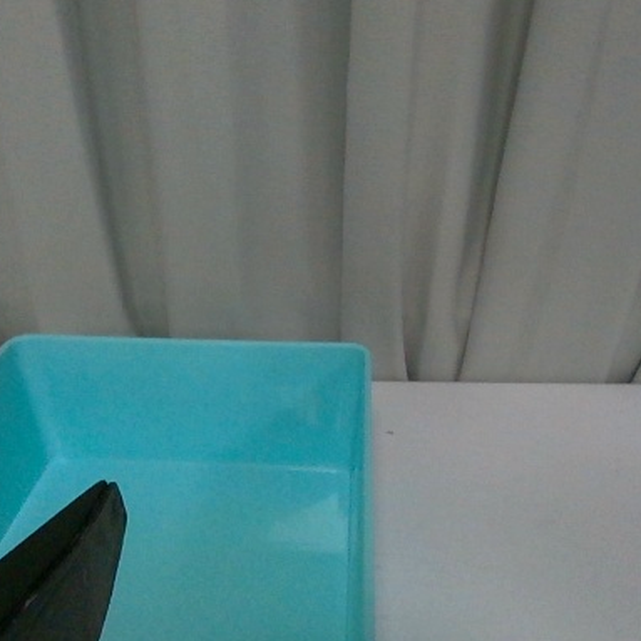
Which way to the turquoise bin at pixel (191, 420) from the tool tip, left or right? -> left
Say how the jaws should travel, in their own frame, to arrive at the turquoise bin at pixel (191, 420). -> left 10.0 centimeters / down 21.1 centimeters / forward 30.3 centimeters
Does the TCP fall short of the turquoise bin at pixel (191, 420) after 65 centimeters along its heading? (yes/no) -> no
